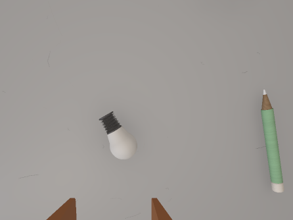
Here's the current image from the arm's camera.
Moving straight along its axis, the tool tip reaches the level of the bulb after six centimetres.
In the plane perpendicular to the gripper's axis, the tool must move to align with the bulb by zero centimetres to the right and three centimetres up.
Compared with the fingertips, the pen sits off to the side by fifteen centimetres to the right.
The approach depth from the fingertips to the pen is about seven centimetres.
